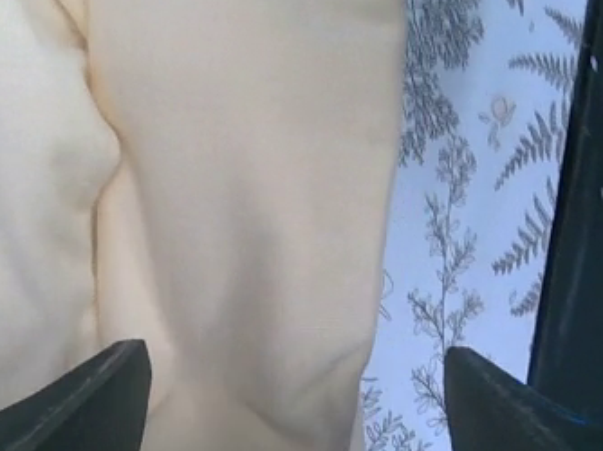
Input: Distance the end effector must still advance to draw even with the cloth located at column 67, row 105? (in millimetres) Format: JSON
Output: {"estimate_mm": 43}
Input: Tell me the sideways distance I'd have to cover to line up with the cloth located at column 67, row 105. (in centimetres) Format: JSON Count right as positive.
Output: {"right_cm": -4.9}
